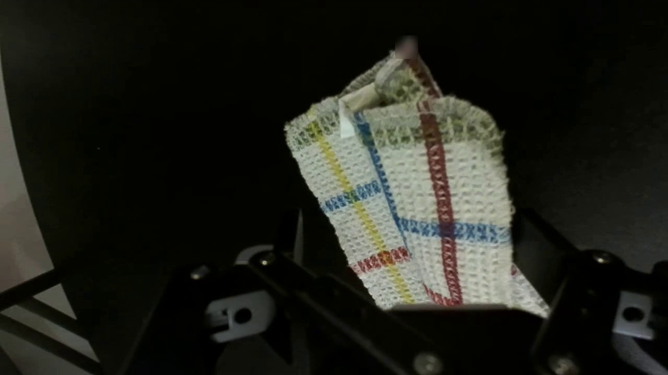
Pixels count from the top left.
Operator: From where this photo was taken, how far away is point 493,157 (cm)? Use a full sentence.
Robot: From the viewpoint of this photo, point 493,157 is 15.3 cm away.
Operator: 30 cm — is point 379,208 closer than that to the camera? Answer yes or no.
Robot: yes
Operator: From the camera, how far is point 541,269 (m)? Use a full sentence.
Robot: Point 541,269 is at a depth of 0.136 m.
